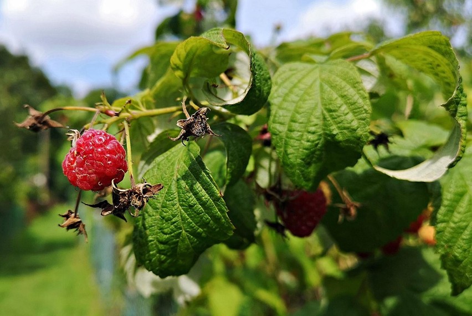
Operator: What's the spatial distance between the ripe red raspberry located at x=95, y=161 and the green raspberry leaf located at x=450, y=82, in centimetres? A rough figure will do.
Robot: 11 cm
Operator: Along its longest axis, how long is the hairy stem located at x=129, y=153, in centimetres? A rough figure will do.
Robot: 2 cm
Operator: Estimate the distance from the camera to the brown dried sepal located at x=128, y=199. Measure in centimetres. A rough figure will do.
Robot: 18 cm
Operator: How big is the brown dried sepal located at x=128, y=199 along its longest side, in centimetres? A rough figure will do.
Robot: 2 cm
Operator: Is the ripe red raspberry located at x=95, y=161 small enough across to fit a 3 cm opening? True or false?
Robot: true
